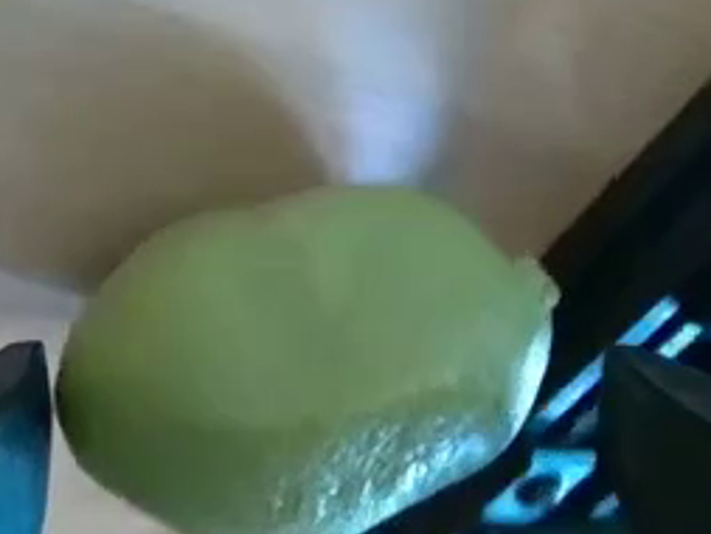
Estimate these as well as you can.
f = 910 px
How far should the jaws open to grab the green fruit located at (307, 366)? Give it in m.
I'd put it at 0.059 m.
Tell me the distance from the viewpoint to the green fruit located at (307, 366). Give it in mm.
It's about 107 mm away.
